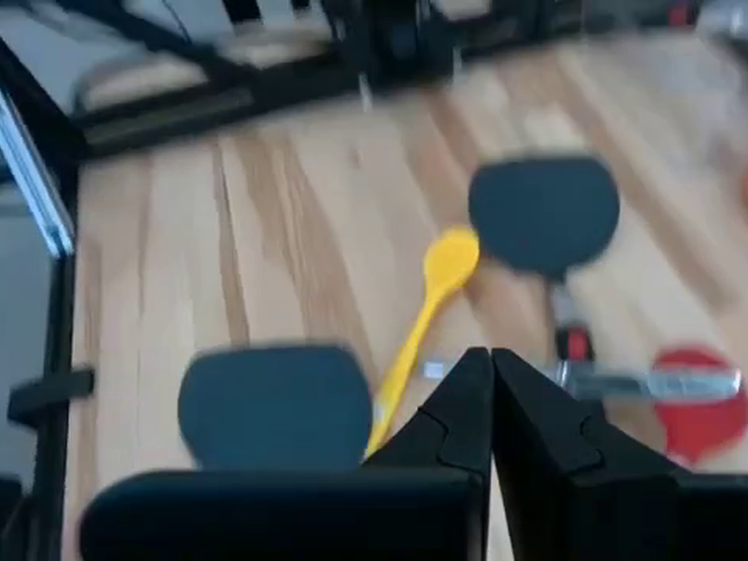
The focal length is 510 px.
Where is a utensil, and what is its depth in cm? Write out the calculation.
Position in the image: (448, 265)
Endpoints: (374, 405), (467, 228)
Size in pixels = sqrt((467 - 374)^2 + (405 - 228)^2) = 200 px
Real size ≈ 16.7 cm
Distance from the camera = focal length * real size / size in pixels = 510 * 16.7 / 200 = 42.6 cm
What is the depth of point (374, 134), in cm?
53.1
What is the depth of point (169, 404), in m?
0.383
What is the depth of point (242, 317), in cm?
42.2
